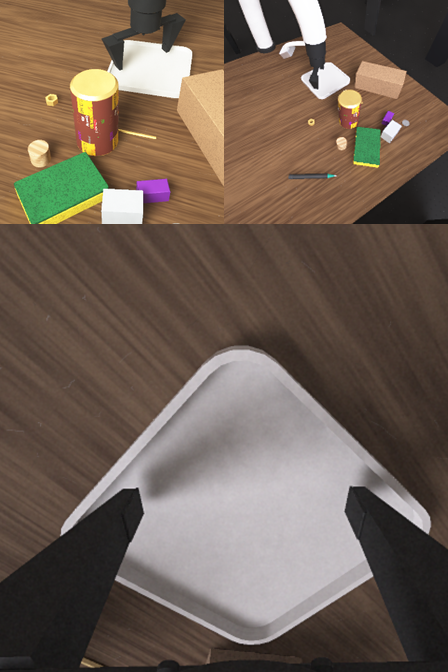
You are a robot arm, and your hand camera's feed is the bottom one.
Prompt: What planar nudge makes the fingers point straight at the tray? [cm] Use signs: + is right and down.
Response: 0.1, 0.7

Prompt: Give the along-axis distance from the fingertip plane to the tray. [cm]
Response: 0.7

